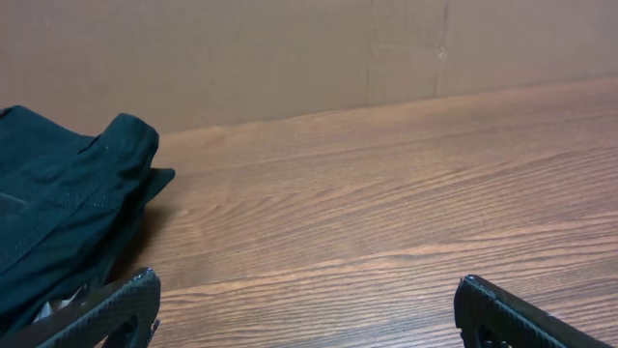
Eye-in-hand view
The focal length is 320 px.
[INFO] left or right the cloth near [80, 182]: left
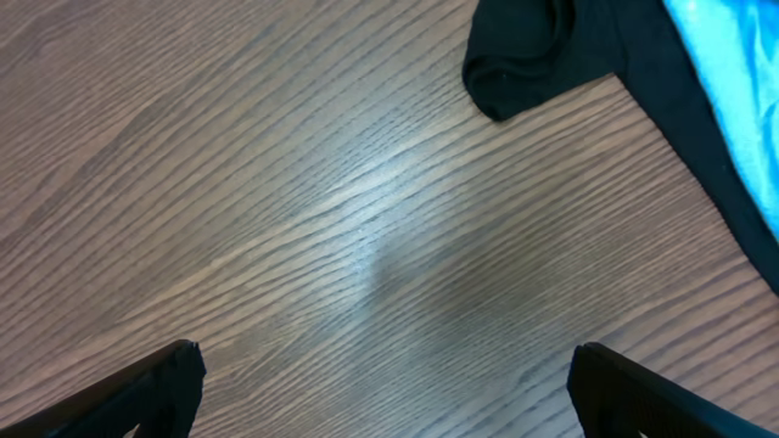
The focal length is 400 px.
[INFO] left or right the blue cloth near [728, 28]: right
